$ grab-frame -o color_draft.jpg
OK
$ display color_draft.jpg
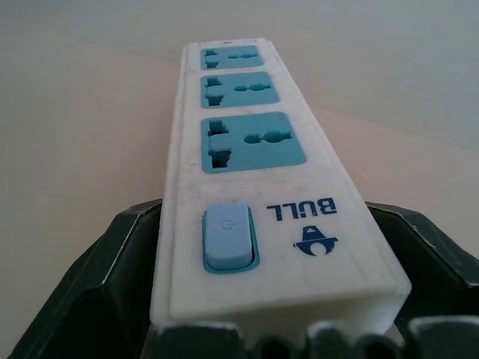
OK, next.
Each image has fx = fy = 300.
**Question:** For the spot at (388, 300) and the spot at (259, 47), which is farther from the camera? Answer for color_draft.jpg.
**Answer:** The spot at (259, 47).

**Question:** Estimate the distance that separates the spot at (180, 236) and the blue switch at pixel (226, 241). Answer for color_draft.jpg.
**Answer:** Approximately 1.2 centimeters.

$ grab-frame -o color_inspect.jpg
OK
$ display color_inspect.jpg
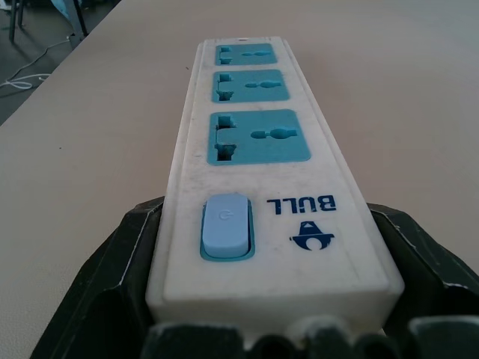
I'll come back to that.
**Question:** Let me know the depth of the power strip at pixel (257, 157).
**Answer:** Approximately 9.3 centimeters.

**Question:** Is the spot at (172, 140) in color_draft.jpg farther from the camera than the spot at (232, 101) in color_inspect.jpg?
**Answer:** No.

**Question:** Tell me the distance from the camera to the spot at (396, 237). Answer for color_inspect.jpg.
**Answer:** Approximately 6.8 centimeters.

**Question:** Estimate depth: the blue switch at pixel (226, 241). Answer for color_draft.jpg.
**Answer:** Approximately 6.5 centimeters.

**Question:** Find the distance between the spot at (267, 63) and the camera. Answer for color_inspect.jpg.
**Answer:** Approximately 15.0 centimeters.

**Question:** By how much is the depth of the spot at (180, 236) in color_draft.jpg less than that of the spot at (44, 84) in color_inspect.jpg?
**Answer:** 15.9 centimeters.

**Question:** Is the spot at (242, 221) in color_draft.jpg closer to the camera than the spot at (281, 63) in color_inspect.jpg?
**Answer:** Yes.

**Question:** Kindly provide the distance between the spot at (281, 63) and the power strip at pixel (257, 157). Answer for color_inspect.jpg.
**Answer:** Approximately 8.0 centimeters.

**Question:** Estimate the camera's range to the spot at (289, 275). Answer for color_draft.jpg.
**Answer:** Approximately 6.2 centimeters.

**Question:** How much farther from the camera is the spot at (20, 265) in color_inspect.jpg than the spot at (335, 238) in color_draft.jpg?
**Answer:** 4.9 centimeters.

